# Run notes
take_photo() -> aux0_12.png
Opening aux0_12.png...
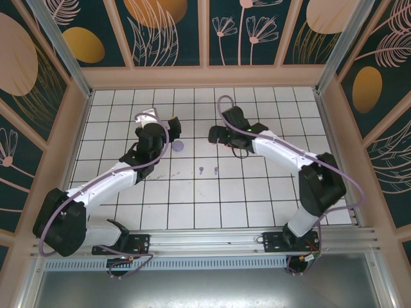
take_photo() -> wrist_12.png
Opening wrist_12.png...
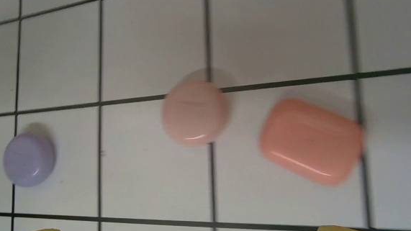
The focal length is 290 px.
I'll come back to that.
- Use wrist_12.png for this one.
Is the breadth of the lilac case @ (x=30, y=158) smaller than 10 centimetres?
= Yes.
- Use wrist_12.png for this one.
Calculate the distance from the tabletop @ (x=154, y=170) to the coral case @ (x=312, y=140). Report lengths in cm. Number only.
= 11.9
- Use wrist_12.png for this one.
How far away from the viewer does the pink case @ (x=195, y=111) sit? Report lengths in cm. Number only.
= 20.1
